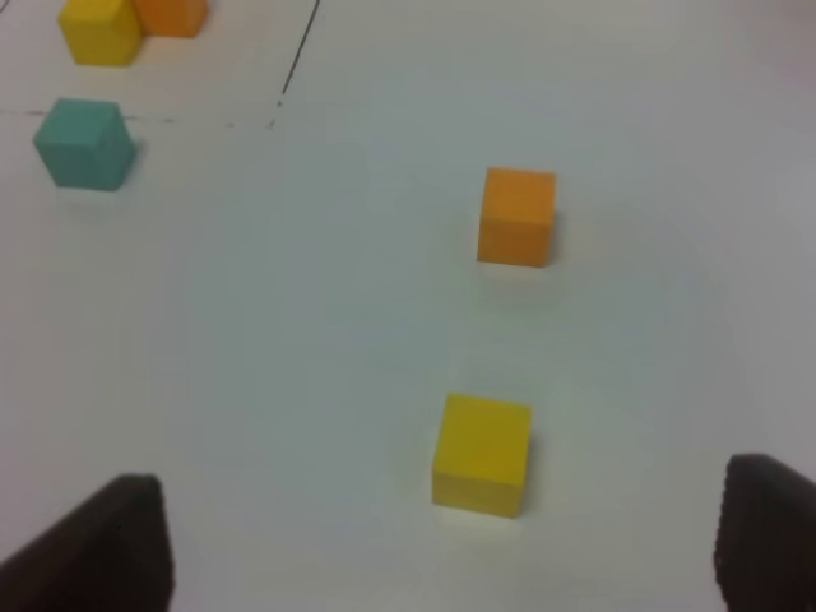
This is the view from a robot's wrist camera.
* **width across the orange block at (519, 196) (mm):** 41
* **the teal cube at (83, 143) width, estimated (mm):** 62
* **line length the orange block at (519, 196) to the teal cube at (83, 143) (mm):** 269
